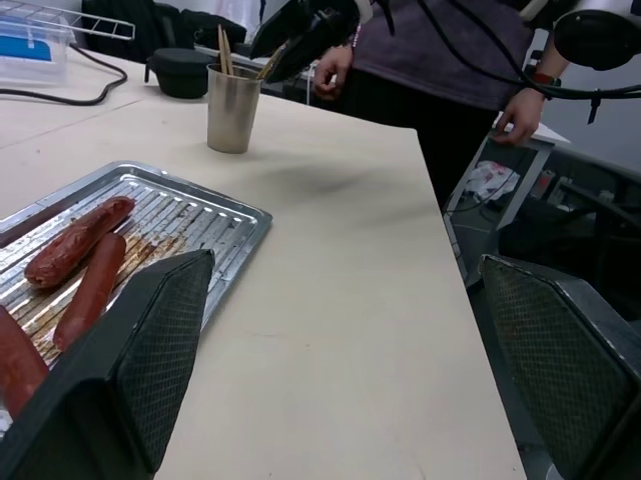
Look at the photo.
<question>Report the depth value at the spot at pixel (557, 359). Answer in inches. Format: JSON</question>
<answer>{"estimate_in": 2.8}</answer>
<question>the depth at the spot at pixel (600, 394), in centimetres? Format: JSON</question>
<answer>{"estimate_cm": 6.1}</answer>
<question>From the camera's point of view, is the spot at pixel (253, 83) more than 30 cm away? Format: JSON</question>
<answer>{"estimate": true}</answer>
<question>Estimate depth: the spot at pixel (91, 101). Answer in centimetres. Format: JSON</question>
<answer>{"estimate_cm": 50.1}</answer>
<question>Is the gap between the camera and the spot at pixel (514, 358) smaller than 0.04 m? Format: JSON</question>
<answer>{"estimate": false}</answer>
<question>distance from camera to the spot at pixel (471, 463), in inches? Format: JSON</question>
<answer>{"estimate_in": 7.8}</answer>
